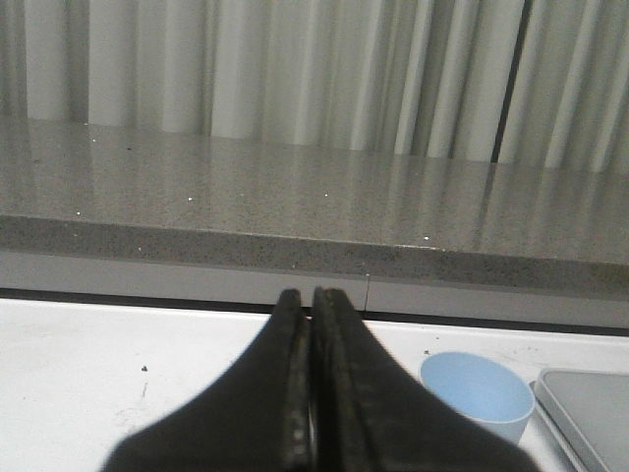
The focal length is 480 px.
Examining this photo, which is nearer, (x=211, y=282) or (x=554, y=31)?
(x=211, y=282)

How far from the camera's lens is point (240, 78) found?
3.407 feet

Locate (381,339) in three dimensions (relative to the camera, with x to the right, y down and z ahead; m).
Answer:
(0.072, 0.137, 0.525)

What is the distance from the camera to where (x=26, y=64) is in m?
1.042

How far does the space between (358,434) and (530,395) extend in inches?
12.16

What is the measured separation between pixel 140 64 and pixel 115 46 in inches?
2.24

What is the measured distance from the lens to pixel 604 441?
353 mm

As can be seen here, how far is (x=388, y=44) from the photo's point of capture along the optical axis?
3.283 ft

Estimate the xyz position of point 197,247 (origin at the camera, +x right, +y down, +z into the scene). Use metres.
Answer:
(-0.129, 0.036, 0.526)

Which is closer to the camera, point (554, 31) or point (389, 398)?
point (389, 398)

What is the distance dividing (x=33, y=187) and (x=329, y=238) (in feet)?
1.237

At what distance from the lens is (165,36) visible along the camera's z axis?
101.7 cm

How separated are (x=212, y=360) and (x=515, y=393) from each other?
266mm

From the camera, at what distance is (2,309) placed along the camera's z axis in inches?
19.99

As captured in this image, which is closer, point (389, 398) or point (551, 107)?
point (389, 398)

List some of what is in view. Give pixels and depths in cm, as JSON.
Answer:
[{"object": "cup", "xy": [479, 394], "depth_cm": 36.5}]

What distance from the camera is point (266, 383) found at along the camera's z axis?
7.6 centimetres

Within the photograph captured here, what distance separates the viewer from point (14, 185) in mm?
605
